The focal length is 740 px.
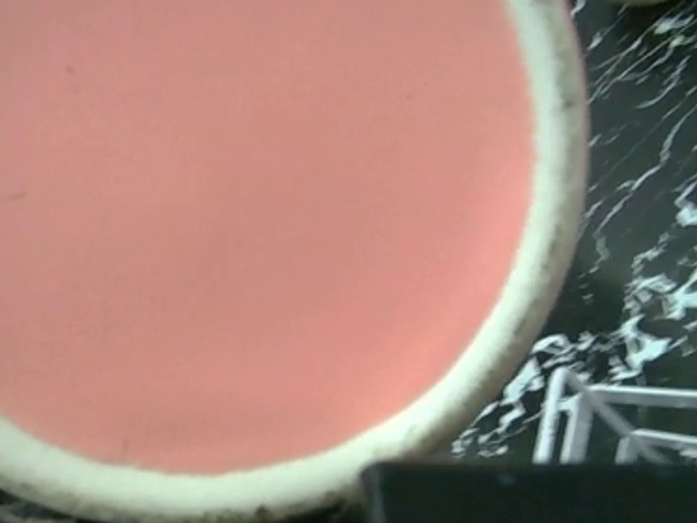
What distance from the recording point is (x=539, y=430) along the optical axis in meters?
0.417

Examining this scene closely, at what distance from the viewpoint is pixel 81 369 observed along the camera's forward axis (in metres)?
0.058

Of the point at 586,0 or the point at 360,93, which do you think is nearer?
the point at 360,93

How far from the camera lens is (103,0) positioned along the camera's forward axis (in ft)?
0.185

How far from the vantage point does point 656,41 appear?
503mm

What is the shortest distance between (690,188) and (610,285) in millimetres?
71

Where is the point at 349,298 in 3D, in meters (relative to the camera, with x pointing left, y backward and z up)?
(0.000, -0.060, -0.003)

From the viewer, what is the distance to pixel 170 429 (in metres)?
0.059

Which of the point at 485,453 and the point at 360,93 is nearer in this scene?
the point at 360,93

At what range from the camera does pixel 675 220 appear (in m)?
0.432

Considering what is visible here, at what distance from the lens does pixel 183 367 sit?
5.9 centimetres

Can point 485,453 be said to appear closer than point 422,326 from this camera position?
No

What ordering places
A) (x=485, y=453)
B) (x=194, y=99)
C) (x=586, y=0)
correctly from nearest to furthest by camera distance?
(x=194, y=99)
(x=485, y=453)
(x=586, y=0)

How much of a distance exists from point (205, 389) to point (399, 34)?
0.033 metres

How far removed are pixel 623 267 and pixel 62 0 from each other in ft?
1.383

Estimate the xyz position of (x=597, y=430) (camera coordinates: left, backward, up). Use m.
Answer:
(-0.131, -0.399, -0.090)

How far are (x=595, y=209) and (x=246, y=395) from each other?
440mm

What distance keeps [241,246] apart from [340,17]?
0.020m

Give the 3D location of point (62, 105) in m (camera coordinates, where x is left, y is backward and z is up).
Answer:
(0.023, -0.057, 0.013)

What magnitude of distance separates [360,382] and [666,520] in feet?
0.090

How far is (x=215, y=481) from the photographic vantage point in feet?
0.186

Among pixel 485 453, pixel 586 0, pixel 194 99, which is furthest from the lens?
pixel 586 0

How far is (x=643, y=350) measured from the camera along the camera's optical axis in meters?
0.405
